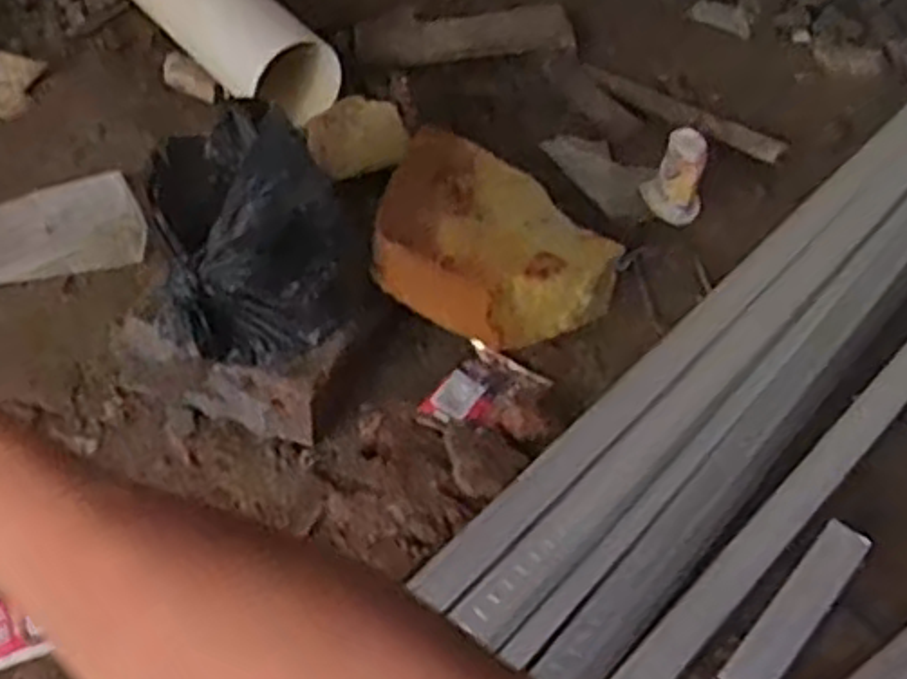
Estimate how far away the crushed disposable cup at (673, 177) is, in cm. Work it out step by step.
Edge pixels: (680, 126), (680, 227)
Actual span ≈ 11.2 cm
Span in pixels = 227 - 126 = 101 px
Focal length ≈ 1020 px
Depth = focal length × actual span / span in pixels = 1020 × 11.2 / 101 = 113.1 cm
